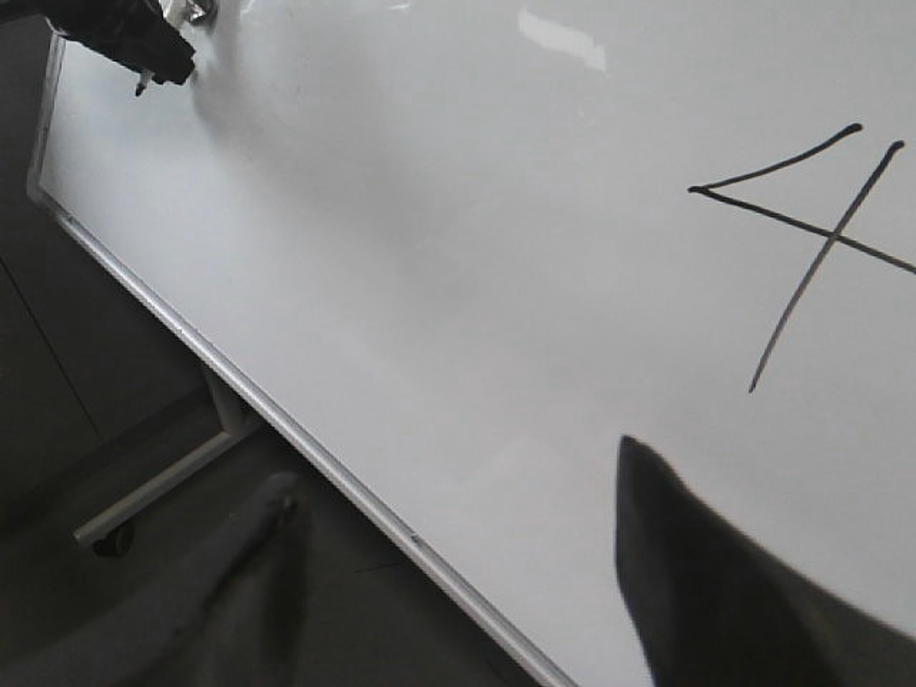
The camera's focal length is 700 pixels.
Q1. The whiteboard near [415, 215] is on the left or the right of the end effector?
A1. Left

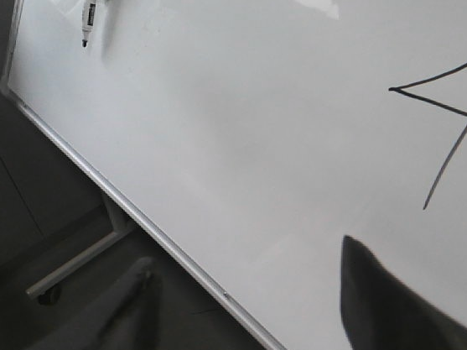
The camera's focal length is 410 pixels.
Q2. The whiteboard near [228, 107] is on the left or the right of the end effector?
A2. Left

